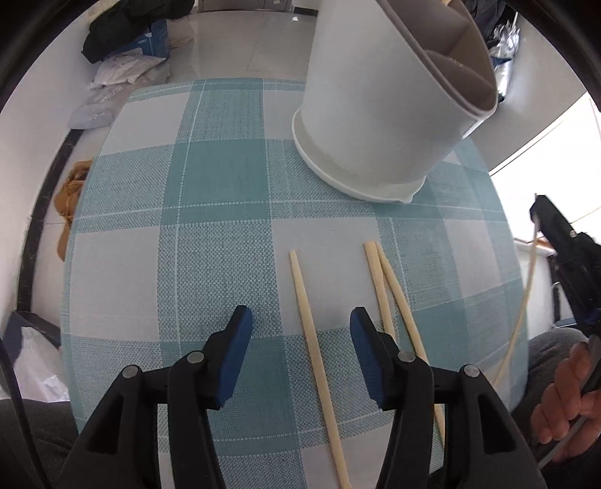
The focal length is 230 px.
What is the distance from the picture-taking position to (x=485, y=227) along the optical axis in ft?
0.605

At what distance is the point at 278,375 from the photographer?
0.381 ft

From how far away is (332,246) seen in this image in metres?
0.145

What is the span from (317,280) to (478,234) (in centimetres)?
17.5

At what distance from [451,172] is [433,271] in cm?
12.5

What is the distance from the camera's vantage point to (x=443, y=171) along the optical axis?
19.3cm

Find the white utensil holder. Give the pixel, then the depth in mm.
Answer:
[376, 123], 93 mm

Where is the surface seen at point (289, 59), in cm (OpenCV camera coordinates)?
(-5.4, -99.8, 86.1)

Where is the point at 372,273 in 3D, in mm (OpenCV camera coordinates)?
(46, 11, 143)

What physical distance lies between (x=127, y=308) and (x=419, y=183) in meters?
0.216

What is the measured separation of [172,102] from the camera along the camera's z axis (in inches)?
6.10

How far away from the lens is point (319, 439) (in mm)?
107

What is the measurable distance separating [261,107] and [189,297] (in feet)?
0.540

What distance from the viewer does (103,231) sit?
0.374 feet

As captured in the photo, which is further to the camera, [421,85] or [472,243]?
[472,243]

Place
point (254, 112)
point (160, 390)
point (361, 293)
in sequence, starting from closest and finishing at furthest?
point (160, 390) → point (361, 293) → point (254, 112)

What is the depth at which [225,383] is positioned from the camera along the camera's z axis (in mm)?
71

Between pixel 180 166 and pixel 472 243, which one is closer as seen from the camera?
pixel 180 166
